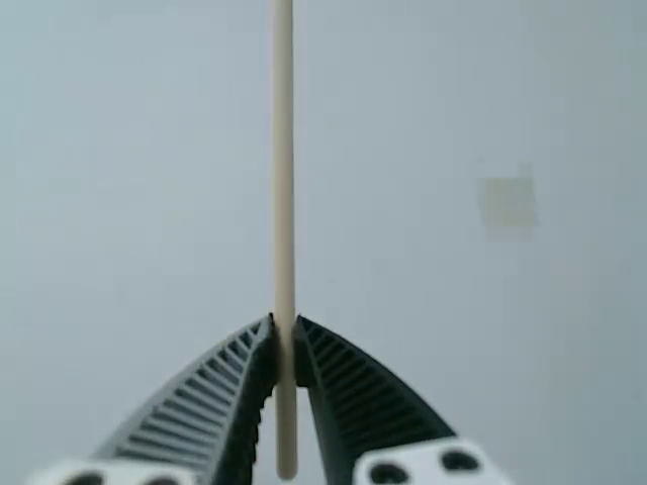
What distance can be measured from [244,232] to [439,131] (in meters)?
0.229

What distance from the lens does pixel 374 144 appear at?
0.477 metres

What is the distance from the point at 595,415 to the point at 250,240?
384 mm

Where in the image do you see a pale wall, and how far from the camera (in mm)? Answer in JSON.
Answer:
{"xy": [122, 152], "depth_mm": 486}

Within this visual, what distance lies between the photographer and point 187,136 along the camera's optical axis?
1.582ft

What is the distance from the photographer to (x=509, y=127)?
474 millimetres

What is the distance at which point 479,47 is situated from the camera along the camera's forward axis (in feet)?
1.578

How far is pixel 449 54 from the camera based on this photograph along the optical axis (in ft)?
1.580

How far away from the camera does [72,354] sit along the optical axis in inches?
18.04

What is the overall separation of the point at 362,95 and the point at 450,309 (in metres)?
0.240

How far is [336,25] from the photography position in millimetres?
488

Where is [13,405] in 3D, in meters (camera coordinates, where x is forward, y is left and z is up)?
(0.453, 0.307, -0.160)

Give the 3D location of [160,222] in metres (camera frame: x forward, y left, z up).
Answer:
(0.476, 0.169, 0.023)

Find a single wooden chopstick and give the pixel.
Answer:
(284, 152)

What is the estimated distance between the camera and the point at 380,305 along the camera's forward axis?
1.514ft

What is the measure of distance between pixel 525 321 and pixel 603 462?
0.506 feet
